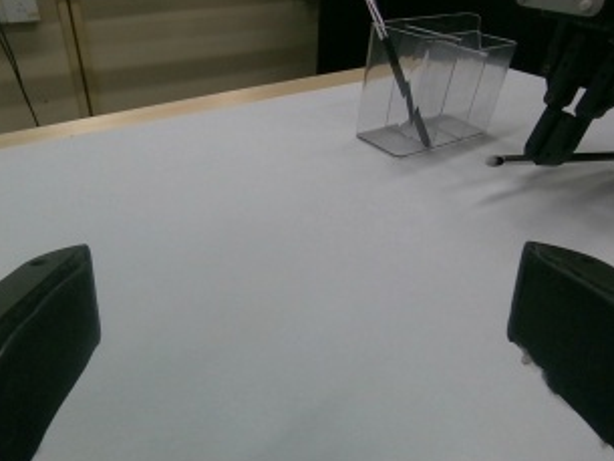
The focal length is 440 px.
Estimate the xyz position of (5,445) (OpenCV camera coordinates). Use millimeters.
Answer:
(-43, 31, 58)

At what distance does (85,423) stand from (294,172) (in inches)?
9.49

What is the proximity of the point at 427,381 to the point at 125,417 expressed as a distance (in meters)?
0.132

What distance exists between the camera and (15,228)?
0.264 m

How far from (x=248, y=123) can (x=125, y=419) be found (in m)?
0.318

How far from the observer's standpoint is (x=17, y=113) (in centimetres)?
125.1

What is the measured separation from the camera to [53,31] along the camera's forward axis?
1223mm

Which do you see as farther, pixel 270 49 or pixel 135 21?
pixel 270 49

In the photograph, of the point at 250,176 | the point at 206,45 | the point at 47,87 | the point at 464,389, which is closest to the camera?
the point at 464,389

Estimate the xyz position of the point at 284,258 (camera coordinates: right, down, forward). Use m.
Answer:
(-0.014, 0.017, 0.265)

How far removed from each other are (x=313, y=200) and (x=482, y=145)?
199 millimetres

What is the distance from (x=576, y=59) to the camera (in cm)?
33.1

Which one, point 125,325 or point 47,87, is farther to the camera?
point 47,87

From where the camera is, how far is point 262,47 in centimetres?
171.9

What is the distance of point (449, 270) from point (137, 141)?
27.9 centimetres

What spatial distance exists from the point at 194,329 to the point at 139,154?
0.207 m

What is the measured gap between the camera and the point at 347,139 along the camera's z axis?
41.7cm

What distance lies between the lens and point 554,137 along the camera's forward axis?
348mm

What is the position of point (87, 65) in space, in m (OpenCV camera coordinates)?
(-0.707, -0.533, 1.337)

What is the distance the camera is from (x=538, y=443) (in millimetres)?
184

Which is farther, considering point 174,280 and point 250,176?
point 250,176

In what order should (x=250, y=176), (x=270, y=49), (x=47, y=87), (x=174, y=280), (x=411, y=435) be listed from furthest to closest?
(x=270, y=49) → (x=47, y=87) → (x=250, y=176) → (x=174, y=280) → (x=411, y=435)

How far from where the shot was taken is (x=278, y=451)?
16.8 centimetres
